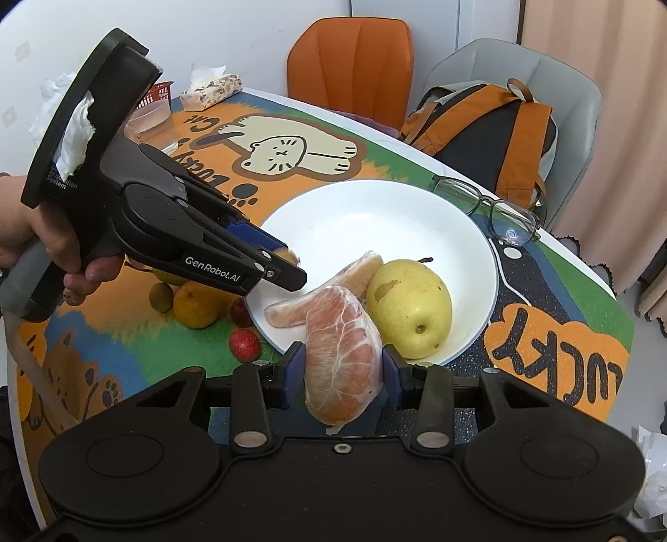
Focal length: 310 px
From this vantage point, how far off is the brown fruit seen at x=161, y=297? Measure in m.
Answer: about 0.252 m
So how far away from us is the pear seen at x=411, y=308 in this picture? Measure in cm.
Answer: about 18.0 cm
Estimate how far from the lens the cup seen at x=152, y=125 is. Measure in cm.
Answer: about 41.9 cm
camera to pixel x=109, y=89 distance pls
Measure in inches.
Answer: about 3.0 in
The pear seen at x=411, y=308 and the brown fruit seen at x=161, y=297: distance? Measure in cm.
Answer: about 22.0 cm
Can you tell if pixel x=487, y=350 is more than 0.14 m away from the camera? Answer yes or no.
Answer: yes
